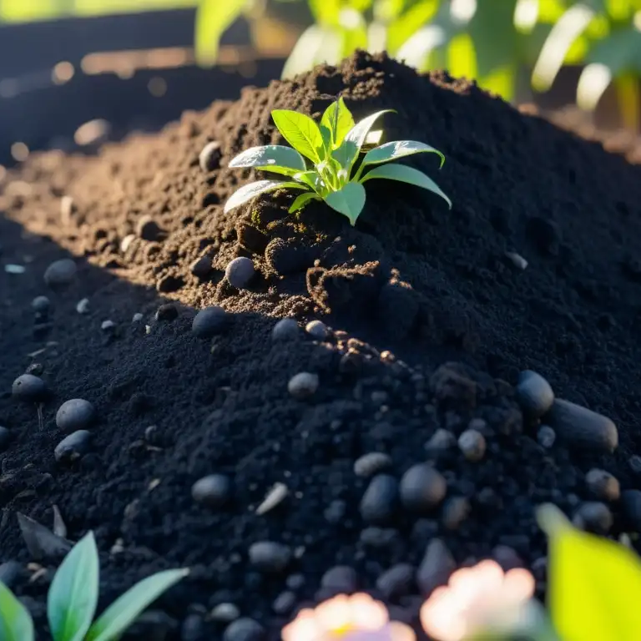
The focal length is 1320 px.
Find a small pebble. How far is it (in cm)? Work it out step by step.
Pixel: (582, 427)
Endpoints: (549, 411), (617, 444)
Apparent span = √((617 - 549)² + (444 - 411)²) = 76 px
Physical span ≈ 3.2 cm
Distance from the camera = focal length · physical span / apparent span = 1320 · 3.2 / 76 = 55.6 cm
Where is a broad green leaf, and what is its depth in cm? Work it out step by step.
Pixel: (406, 178)
Endpoints: (371, 169), (450, 199)
Apparent span = √((450 - 371)² + (199 - 169)²) = 85 px
Physical span ≈ 3.9 cm
Distance from the camera = focal length · physical span / apparent span = 1320 · 3.9 / 85 = 60.6 cm
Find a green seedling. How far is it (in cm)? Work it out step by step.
Pixel: (330, 162)
Endpoints: (229, 165), (444, 158)
Apparent span = √((444 - 229)² + (165 - 158)²) = 215 px
Physical span ≈ 10.1 cm
Distance from the camera = focal length · physical span / apparent span = 1320 · 10.1 / 215 = 62.0 cm
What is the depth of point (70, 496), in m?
0.577
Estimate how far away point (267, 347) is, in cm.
58.6
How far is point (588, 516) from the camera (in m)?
0.536
